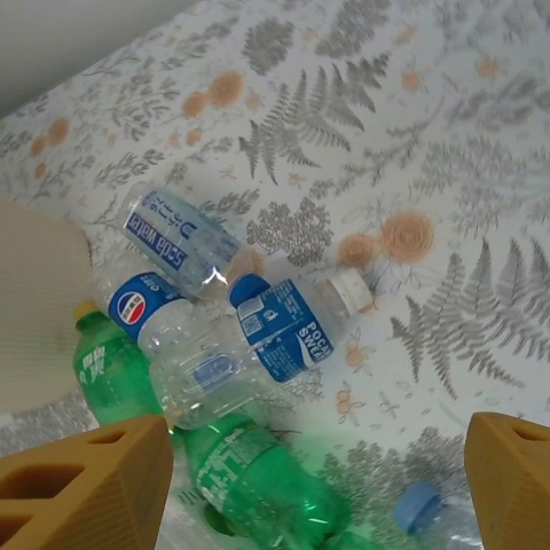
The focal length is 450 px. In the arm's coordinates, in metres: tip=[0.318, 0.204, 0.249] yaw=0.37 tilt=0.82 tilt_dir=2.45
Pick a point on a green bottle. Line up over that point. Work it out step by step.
Green bottle: at (252, 476)
Going straight down, the gripper lands at: (483, 399)
Error right in the picture ≈ -0.141 m
Error up in the picture ≈ -0.049 m
Picture right, in the arm's axes = (cos(yaw), sin(yaw)) = (cos(0.37), sin(0.37)) = (0.932, 0.362)
Picture up, in the arm's axes = (-sin(yaw), cos(yaw)) = (-0.362, 0.932)
Move = error right × picture right + error up × picture up = -0.141 × (0.932, 0.362) + (-0.049) × (-0.362, 0.932) = (-0.114, -0.097) m
Goal = tip + move = (0.318, 0.204) + (-0.114, -0.097) = (0.204, 0.107) m
Distance to move = √((-0.114)² + (-0.097)²) = 0.150 m
Lined up before the move (within 0.02 m)? 0.150 ≥ 0.02, so no
